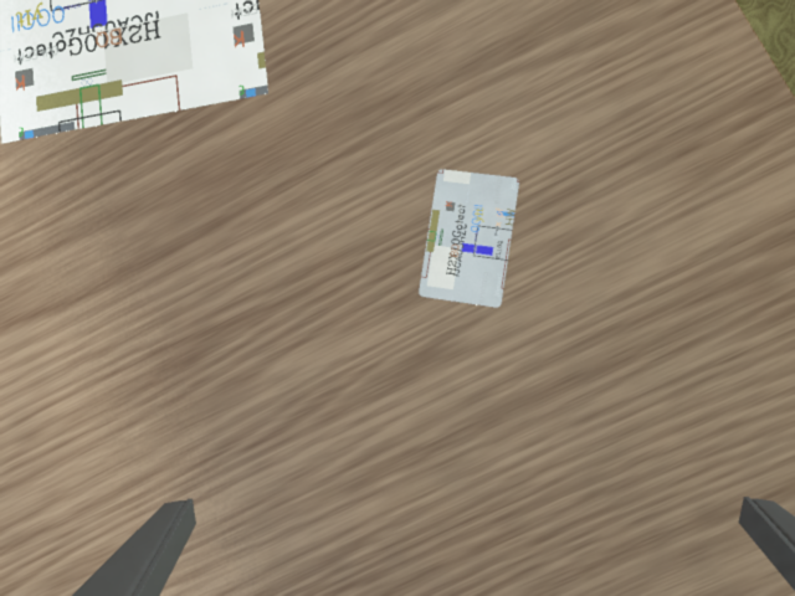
[request] To grab the card, do I steer left or right?
[reply] Right, I think.
[request] How far in front of the end effector tip, along its axis, is the card?
[reply] Looks like 28.4cm.
[request] What's nearer the fingertips, the point at (655, 62) or the point at (249, 465)?
[reply] Pretty sure it's the point at (249, 465).
